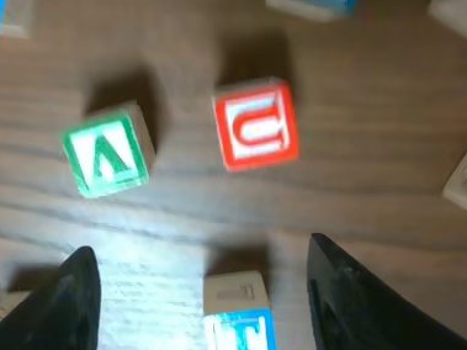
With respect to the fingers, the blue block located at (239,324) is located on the right.
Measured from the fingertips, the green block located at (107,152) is 7.9 centimetres away.
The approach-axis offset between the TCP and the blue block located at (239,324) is 5.2 centimetres.
